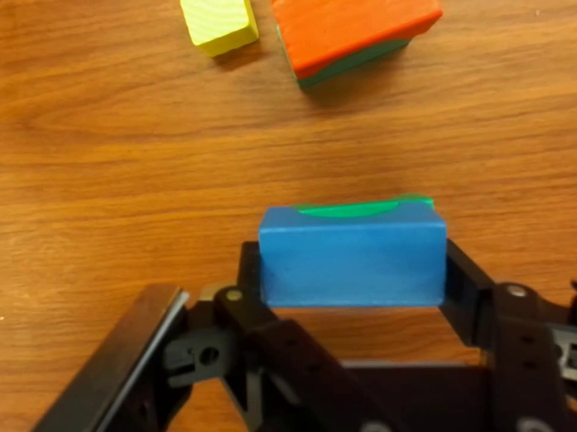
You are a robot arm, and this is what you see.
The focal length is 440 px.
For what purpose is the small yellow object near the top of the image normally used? Building or stacking in play.
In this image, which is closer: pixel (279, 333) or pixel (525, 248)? Pixel (279, 333)
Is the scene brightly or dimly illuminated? Brightly illuminated.
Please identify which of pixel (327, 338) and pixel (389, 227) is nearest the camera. Pixel (389, 227)
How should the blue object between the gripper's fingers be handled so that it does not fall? A firm, even grip should be maintained on both of its ends while it is moved.
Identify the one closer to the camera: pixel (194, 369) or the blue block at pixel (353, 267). Pixel (194, 369)
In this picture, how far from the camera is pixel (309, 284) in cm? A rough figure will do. 15 centimetres
